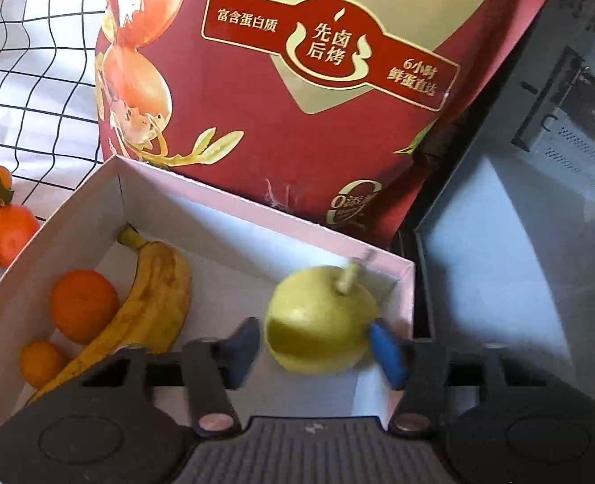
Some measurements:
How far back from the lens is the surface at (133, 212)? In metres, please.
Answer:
Relative to the camera, the surface at (133, 212) sits at a depth of 0.203 m.
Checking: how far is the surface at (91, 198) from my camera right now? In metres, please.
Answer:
Seen from the camera, the surface at (91, 198) lies at a depth of 0.170 m.
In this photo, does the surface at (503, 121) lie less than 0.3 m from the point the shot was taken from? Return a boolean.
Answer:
True
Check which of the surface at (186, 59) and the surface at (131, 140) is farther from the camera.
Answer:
When the surface at (186, 59) and the surface at (131, 140) are compared by camera distance, the farther is the surface at (131, 140).
